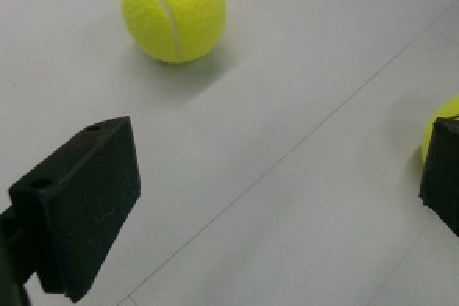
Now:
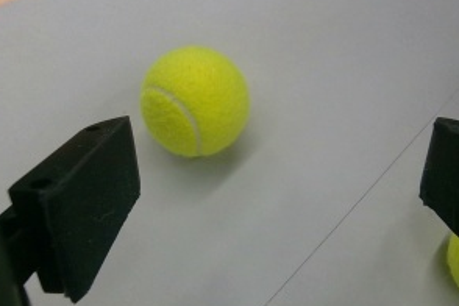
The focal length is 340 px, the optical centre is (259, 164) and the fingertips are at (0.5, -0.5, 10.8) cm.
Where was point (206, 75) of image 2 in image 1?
out of view
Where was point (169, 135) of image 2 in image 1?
[146, 27]
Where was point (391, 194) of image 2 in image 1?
[368, 105]
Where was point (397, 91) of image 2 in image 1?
[376, 18]
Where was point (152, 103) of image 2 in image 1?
out of view
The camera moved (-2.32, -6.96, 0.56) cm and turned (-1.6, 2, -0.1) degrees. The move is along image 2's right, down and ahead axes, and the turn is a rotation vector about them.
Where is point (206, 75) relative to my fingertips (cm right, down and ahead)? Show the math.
Match in image 1: out of view, so can't triangulate
Depth by eye ≈ 18.2 cm
Right of the camera = (x - centre x) * depth / focal length = (206 - 259) * 18.2 / 340 = -2.8 cm
Down from the camera = (y - centre y) * depth / focal length = (75 - 164) * 18.2 / 340 = -4.8 cm
From the fingertips = (right, down, depth) - fingertips = (-2.8, -4.8, 18.2) - (0.5, -0.5, 10.8) = (-3.3, -4.3, 7.4) cm
Would the fingertips close on that exact spot? no
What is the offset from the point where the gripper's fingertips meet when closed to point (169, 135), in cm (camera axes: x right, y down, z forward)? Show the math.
Match in image 1: (146, 27)
Lens distortion: small
With the camera's turn undone = (146, 27) rotated by (1.6, -2, 0.1) degrees = (131, 14)
Disparity in y = 14 - 135 = -121 px
Pixels from centre = 14 - 164 = -150 px
Depth = (focal length * move down - pixels from centre * move ahead) / disparity = (340 * (-6.96) - (-150) * 0.56) / (-121) = (-2366.4 - (-84)) / (-121) = -2282.4 / (-121) = 18.9 cm
Right of the camera = (x - centre x) * depth / focal length = (169 - 259) * 18.9 / 340 = -5.0 cm
Down from the camera = (y - centre y) * depth / focal length = (135 - 164) * 18.9 / 340 = -1.6 cm
From the fingertips = (right, down, depth) - fingertips = (-5.0, -1.6, 18.9) - (0.5, -0.5, 10.8) = (-5.5, -1.1, 8.1) cm
Would the fingertips close on that exact spot? no
